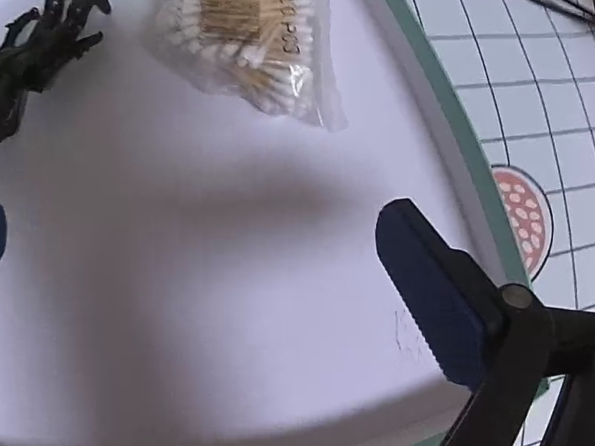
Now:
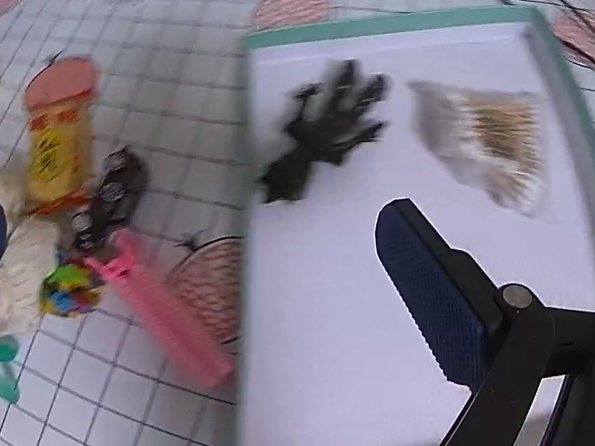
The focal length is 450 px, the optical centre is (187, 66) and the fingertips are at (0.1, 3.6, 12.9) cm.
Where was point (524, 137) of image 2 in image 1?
[281, 18]
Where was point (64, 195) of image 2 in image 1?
out of view
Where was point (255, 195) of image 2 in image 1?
out of view
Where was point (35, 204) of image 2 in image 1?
out of view
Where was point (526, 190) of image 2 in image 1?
[285, 85]
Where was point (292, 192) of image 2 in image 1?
out of view
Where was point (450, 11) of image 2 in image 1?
out of view
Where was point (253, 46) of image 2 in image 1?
out of view
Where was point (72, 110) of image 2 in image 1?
out of view
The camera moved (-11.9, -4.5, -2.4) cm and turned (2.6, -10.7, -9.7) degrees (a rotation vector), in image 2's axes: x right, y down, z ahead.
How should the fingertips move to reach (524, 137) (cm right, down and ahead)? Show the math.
Same point in image 1: (281, 18)
Lens distortion: too large to triangulate
Estimated depth: about 20.6 cm
Right of the camera: about 19.6 cm
Down from the camera: about 4.1 cm
From the fingertips = (right, down, depth) - fingertips = (19.6, 4.1, 20.6) - (0.1, 3.6, 12.9) = (19.5, 0.5, 7.7) cm
Would the fingertips close on that exact spot? no
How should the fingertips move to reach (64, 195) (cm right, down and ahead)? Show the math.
Same point in image 1: out of view, so can't triangulate
Estimated depth: about 27.6 cm
Right of the camera: about -8.0 cm
Down from the camera: about 8.4 cm
From the fingertips = (right, down, depth) - fingertips = (-8.0, 8.4, 27.6) - (0.1, 3.6, 12.9) = (-8.1, 4.8, 14.7) cm
Would the fingertips close on that exact spot? no
